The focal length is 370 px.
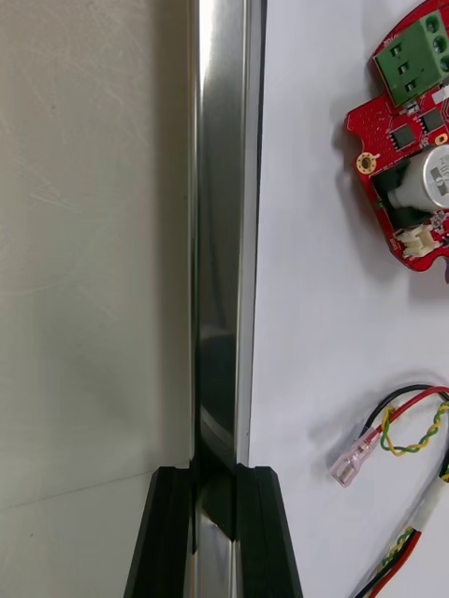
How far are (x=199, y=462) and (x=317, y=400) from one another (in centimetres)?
5.0

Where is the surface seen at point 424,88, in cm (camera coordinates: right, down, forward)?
(6.1, -6.2, 10.7)

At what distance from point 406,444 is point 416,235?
8.2 centimetres

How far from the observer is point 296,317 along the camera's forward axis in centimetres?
11.9

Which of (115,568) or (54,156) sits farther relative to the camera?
(115,568)

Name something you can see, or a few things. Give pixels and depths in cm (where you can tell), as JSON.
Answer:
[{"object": "small clear connector", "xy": [351, 462]}, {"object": "green terminal block", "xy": [412, 57], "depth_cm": 10.5}]

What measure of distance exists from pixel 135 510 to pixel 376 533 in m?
0.101

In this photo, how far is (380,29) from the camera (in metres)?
0.103

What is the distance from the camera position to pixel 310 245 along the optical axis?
11.4cm

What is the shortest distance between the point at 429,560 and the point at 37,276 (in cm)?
19.7

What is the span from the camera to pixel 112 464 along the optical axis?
0.378 ft

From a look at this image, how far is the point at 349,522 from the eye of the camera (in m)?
0.145

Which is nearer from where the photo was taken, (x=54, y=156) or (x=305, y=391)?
(x=54, y=156)

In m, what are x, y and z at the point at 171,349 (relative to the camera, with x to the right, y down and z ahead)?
(-0.013, 0.015, 0.111)

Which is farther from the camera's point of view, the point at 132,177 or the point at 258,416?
the point at 258,416

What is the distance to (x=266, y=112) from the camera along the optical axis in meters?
0.102

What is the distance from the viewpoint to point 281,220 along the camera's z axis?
0.359 ft

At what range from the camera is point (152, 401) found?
11.4cm
